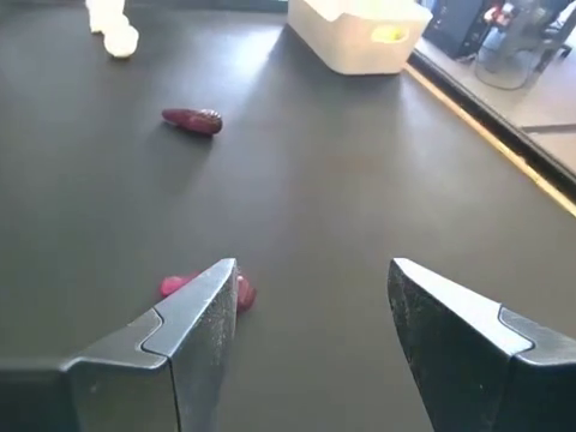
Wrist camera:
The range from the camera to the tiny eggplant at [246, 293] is 244 millimetres.
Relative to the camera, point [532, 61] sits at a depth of 3282 millimetres.
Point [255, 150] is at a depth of 380 millimetres.
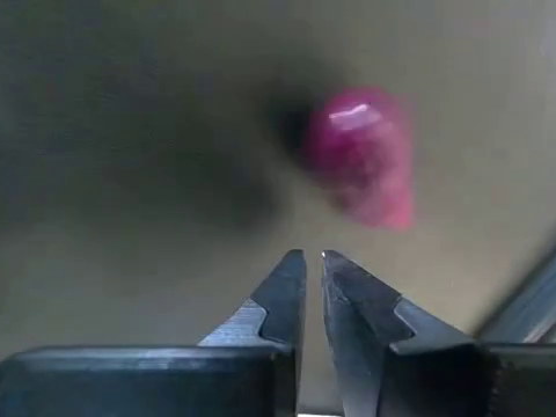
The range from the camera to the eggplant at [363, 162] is 99 millimetres.
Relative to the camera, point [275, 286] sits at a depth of 81 millimetres.
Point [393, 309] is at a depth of 70 millimetres.
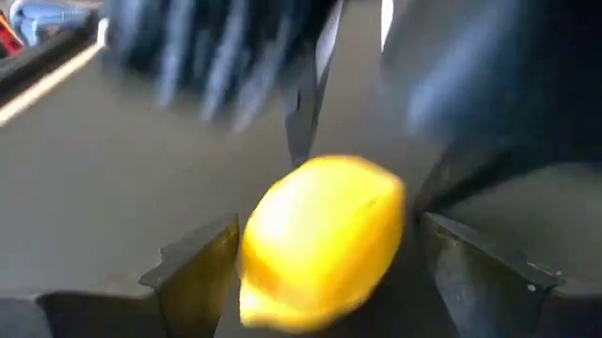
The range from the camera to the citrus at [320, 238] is 86 millimetres.
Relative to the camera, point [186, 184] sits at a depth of 159 millimetres.
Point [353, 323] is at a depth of 109 millimetres.
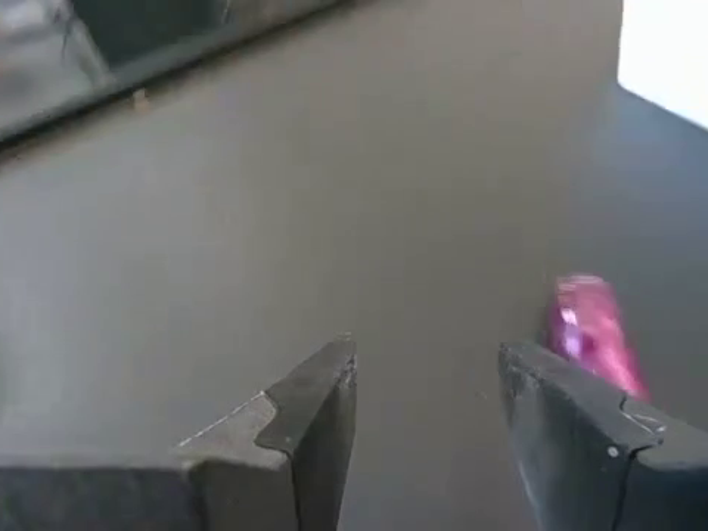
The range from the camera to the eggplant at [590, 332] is 169 millimetres.
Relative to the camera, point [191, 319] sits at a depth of 246 millimetres.
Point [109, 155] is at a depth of 371 millimetres.
